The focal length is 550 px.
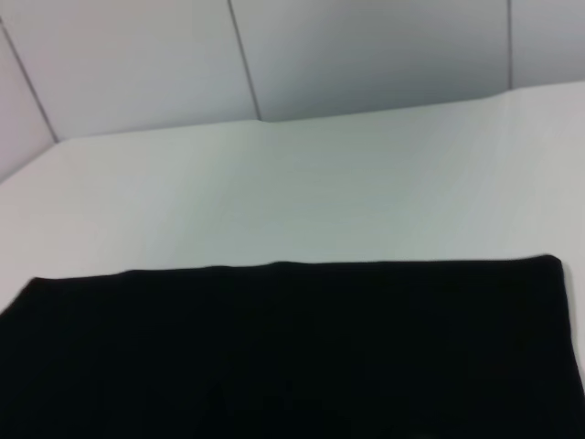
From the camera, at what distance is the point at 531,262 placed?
0.456 meters

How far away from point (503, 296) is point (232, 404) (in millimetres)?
219

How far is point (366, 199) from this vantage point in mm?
609

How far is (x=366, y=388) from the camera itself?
0.380 m

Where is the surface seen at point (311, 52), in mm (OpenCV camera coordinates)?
(20, -252, 834)

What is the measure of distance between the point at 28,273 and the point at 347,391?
1.418ft

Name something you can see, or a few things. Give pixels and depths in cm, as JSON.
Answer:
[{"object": "straight shirt", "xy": [292, 358], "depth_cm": 42.0}]

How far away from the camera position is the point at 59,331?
0.519m

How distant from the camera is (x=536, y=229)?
49.7 centimetres

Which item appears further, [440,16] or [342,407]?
[440,16]

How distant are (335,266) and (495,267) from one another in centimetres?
13.8

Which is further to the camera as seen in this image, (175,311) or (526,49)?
(526,49)

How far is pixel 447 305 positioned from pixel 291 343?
4.94 inches

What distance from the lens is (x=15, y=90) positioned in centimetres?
95.2

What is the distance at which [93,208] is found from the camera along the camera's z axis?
0.756 m

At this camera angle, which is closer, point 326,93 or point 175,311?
point 175,311

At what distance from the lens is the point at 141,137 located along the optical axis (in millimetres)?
969

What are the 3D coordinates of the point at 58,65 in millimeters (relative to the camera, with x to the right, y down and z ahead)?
(-405, -262, 943)
